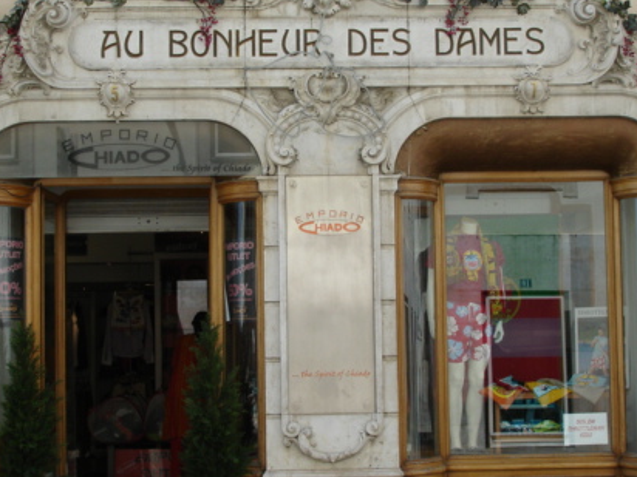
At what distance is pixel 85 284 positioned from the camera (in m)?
11.7

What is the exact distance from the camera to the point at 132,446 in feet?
38.8

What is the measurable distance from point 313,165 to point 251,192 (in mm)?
504

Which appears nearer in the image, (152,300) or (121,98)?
(121,98)

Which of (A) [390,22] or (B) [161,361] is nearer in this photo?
(A) [390,22]

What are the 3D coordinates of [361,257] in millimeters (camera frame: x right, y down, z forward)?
(308, 134, 8989)

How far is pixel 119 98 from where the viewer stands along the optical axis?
29.6ft

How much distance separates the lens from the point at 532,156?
9.48 metres

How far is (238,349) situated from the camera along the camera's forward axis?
926 cm

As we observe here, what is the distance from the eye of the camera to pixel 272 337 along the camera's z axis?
8990 mm

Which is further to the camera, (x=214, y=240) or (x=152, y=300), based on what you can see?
(x=152, y=300)

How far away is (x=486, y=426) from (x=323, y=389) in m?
1.40

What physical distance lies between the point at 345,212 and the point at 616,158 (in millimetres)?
2139

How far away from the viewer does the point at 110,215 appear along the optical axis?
10.3m

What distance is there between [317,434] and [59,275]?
101 inches

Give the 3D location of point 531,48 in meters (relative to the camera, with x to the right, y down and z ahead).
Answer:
(1.57, -1.41, 9.19)

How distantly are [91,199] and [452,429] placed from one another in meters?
3.49

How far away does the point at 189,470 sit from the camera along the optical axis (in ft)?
28.8

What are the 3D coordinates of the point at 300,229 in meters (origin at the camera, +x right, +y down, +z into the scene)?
(-0.13, -0.07, 8.99)

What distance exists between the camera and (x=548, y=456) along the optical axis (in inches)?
367

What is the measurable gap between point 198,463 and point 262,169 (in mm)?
2170
